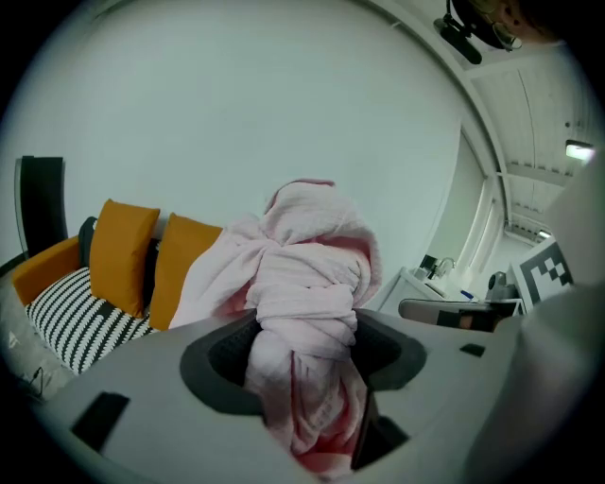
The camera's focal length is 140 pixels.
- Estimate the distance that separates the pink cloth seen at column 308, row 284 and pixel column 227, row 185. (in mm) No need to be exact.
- 627 millimetres
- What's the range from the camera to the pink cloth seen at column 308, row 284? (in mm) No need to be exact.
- 93 millimetres
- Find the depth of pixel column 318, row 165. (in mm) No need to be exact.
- 611 millimetres
